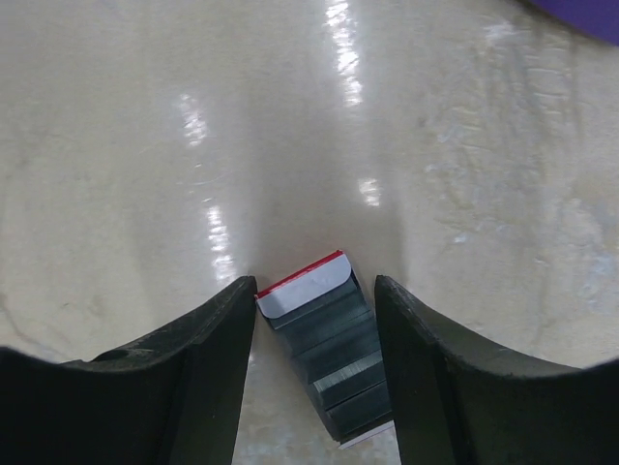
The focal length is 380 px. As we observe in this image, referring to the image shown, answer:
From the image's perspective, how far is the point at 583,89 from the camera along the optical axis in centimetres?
14.1

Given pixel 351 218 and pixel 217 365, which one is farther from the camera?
pixel 351 218

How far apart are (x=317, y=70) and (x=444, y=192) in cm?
6.7

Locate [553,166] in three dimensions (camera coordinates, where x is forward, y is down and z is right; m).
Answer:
(0.145, -0.028, 0.091)

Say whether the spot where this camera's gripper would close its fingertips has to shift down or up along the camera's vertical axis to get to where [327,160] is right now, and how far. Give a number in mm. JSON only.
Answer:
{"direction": "up", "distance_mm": 48}

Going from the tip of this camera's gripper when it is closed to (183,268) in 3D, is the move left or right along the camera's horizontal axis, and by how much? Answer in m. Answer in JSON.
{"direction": "left", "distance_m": 0.052}

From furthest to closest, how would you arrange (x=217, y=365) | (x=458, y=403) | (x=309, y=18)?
1. (x=309, y=18)
2. (x=217, y=365)
3. (x=458, y=403)

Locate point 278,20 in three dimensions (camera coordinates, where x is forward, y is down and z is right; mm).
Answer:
(139, -80, -14)

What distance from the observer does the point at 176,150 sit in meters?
0.15

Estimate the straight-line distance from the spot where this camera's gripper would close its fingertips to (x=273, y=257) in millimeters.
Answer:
19

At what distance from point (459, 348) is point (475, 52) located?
4.50 inches

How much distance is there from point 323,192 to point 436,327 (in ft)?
0.24

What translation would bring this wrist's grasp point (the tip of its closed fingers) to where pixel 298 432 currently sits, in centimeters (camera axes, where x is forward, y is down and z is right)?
(1.2, 6.5, -0.7)

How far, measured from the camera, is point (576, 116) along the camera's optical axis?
0.467 ft

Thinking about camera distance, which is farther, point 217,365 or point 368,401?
point 368,401

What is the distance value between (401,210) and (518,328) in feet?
0.23

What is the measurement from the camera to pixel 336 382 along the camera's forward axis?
0.14 meters

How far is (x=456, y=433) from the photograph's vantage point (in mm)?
64

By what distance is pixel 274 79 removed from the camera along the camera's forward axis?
142mm

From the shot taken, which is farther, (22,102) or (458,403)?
(22,102)

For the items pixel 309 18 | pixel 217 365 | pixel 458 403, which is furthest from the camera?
pixel 309 18

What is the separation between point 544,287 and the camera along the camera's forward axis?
152mm

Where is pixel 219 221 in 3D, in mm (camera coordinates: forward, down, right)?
(149, -7, -38)

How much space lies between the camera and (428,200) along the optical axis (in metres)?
0.15

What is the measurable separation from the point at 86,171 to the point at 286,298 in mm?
93

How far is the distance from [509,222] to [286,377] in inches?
4.29

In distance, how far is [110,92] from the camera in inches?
5.62
